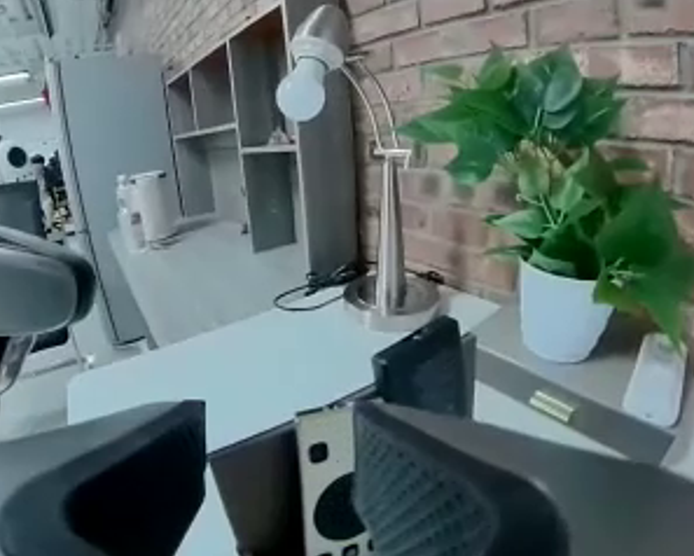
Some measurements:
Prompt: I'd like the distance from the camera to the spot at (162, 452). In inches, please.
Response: 2.9 inches.

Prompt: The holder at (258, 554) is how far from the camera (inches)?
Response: 5.9 inches.

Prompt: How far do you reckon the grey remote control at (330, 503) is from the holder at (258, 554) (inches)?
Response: 2.0 inches.

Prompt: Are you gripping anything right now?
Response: Nothing appears to be gripped.

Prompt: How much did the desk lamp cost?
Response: I can't tell from the photo.

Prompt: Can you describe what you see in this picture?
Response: Your open gripper is over a pale tabletop with a dark holder and a remote control, in front of a metal desk lamp, a leafy plant in a white pot, grey shelving and a brick wall.

